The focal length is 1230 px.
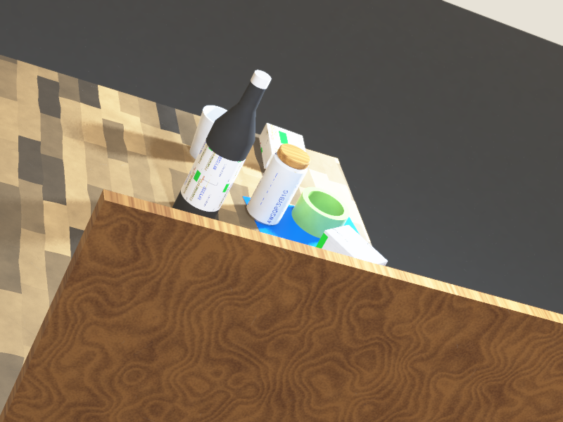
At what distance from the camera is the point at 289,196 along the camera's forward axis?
2.231 m

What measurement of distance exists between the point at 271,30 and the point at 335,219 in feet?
11.271

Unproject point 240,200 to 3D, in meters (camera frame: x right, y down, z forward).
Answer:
(-0.077, -0.019, 2.293)

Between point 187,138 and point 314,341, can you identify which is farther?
point 187,138

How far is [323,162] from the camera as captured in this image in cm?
257.7

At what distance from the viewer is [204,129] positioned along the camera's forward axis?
2308 millimetres

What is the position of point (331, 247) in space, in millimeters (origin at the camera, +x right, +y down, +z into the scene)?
(79, 58, 1958)

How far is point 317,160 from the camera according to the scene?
2571 mm

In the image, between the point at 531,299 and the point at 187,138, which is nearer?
the point at 187,138

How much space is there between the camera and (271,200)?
2227mm

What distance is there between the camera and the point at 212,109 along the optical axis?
234.8 centimetres

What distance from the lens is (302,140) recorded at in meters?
2.526

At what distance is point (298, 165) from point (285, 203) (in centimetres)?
8.5

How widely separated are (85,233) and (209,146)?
0.786 metres

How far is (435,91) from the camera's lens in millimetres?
5920

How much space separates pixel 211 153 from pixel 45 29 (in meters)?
2.734

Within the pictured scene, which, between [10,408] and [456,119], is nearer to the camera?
[10,408]
